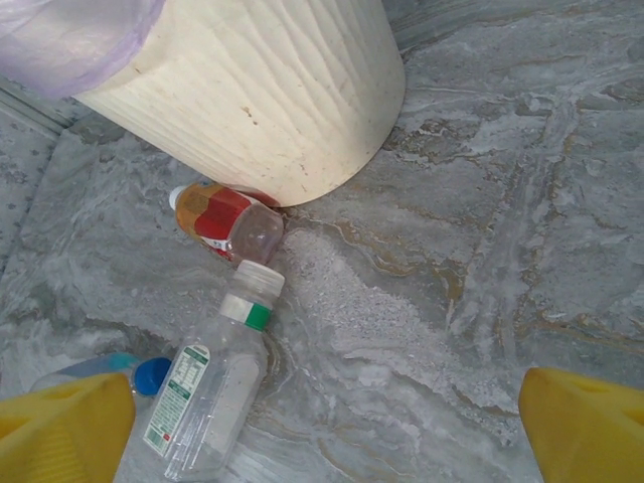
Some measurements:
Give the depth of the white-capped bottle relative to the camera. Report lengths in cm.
approx. 28.0cm

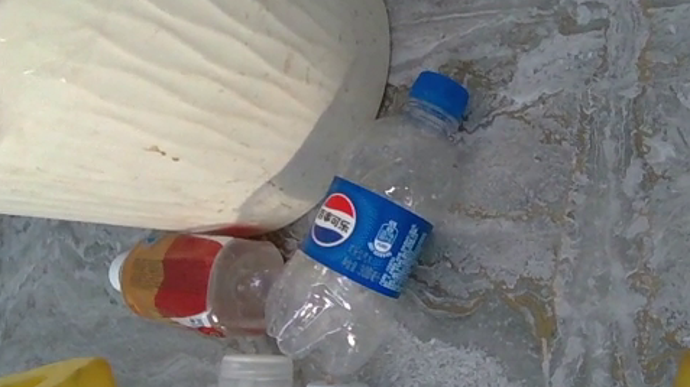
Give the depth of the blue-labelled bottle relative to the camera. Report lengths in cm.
approx. 26.3cm

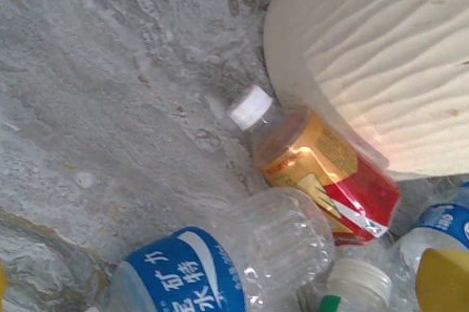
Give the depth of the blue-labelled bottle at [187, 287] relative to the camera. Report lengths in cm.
approx. 20.1cm

